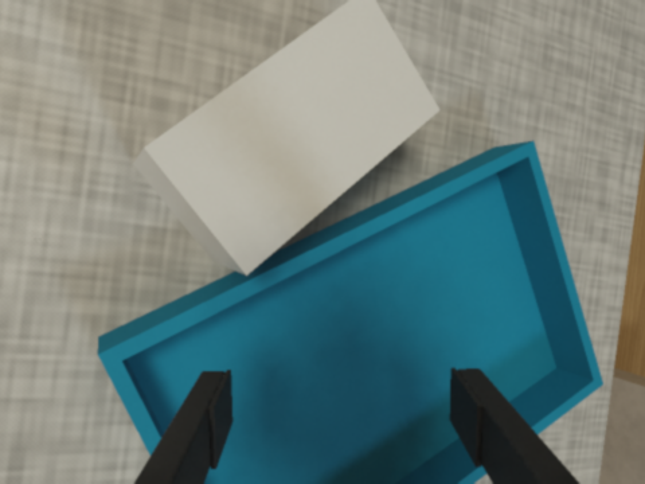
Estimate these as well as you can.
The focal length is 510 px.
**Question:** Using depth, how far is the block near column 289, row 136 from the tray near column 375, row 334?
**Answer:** roughly 11.2 cm

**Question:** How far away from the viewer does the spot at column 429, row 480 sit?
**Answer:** roughly 24.0 cm

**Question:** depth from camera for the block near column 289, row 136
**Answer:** roughly 16.3 cm

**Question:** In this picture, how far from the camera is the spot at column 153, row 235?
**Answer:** roughly 19.8 cm

